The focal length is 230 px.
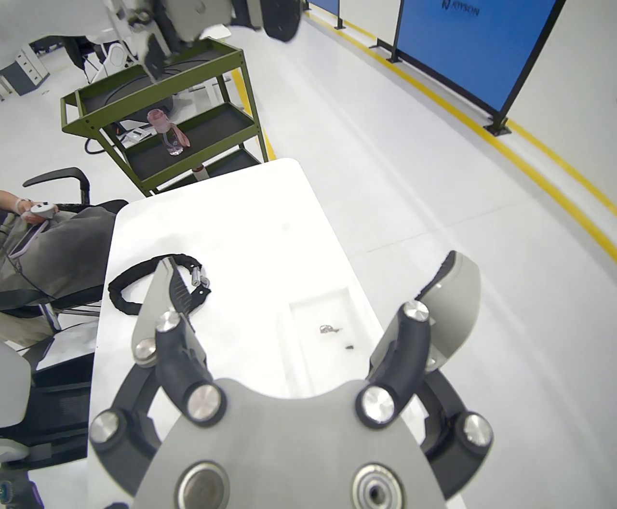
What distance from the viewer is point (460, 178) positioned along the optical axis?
4.811 feet

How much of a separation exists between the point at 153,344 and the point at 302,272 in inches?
17.83

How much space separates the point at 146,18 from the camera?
0.164 metres

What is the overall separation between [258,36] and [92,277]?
422.2 cm

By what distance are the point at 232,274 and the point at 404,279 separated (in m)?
0.873

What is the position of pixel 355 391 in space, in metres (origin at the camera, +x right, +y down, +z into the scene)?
(0.015, 0.040, 0.061)

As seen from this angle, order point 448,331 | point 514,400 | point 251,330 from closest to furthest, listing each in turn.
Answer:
1. point 448,331
2. point 251,330
3. point 514,400

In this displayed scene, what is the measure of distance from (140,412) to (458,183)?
1800mm

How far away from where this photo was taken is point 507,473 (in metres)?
0.690

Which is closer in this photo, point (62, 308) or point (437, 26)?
point (62, 308)

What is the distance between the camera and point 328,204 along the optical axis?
1.402 m

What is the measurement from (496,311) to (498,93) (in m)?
1.688

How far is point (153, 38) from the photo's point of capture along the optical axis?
172 millimetres

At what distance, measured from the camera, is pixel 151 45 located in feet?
0.562

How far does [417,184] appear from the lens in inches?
57.12

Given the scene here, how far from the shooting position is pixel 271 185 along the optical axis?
697 mm

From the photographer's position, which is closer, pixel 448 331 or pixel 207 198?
pixel 448 331

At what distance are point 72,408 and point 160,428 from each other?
58.5cm

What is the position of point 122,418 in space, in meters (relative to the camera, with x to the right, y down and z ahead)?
(-0.052, 0.051, 0.063)

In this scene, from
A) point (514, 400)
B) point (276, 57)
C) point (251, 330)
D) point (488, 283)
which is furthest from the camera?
point (276, 57)

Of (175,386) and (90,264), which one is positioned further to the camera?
(90,264)

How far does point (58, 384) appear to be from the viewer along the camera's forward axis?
72.0 centimetres

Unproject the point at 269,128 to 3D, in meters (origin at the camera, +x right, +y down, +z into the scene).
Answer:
(-0.259, -0.965, 1.891)
